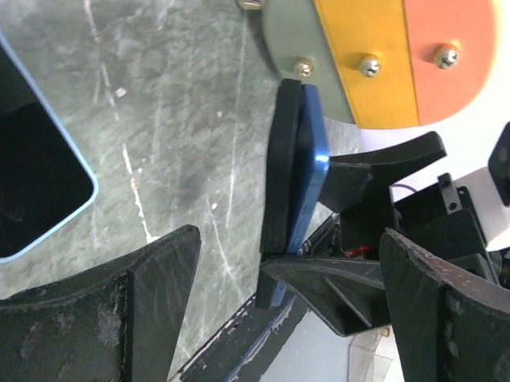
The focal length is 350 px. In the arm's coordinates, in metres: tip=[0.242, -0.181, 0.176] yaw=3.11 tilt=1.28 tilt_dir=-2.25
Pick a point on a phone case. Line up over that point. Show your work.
Phone case: at (13, 159)
Spot straight below the gripper: (75, 215)
Gap right in the picture: about -0.034 m
Gap up in the picture: about 0.034 m
Picture right, in the arm's axes = (cos(yaw), sin(yaw)) = (cos(3.11), sin(3.11)) = (-1.000, 0.032)
Picture up, in the arm's axes = (-sin(yaw), cos(yaw)) = (-0.032, -1.000)
Move = gap right * picture right + gap up * picture up = -0.034 * (-1.000, 0.032) + 0.034 * (-0.032, -1.000) = (0.033, -0.035) m
Goal = tip + move = (0.242, -0.181) + (0.033, -0.035) = (0.275, -0.216) m
Distance to move = sqrt(0.033^2 + (-0.035)^2) = 0.048 m
Lined up to begin with (within 0.02 m)? 0.048 >= 0.02, so no
